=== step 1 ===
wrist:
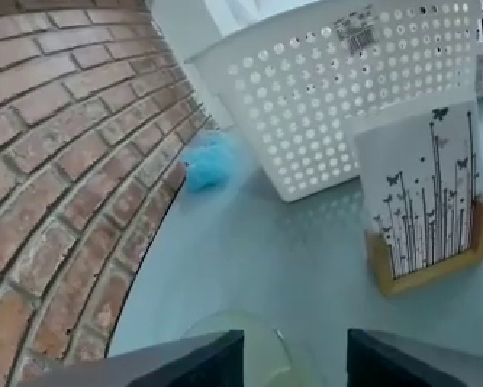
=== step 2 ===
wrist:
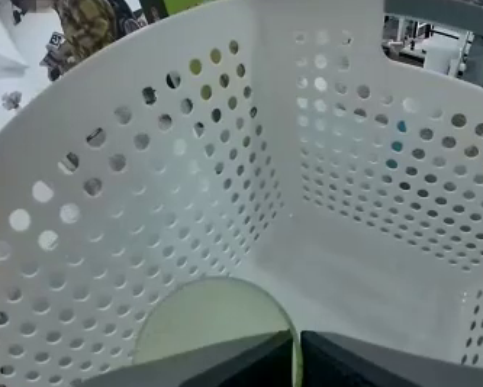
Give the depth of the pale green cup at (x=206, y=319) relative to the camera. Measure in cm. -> 11.5 centimeters
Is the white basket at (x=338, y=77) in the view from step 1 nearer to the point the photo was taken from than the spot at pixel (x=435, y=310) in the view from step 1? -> no
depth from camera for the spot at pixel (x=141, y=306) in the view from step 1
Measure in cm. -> 31.0 centimeters
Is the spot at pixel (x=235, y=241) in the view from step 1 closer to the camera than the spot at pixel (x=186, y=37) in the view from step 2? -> no
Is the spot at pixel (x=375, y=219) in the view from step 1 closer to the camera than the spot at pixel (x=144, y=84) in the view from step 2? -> no
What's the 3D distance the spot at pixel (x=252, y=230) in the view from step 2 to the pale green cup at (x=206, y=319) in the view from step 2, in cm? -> 10.8 centimeters
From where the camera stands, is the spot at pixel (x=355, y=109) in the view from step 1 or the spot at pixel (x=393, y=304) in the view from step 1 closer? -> the spot at pixel (x=393, y=304) in the view from step 1
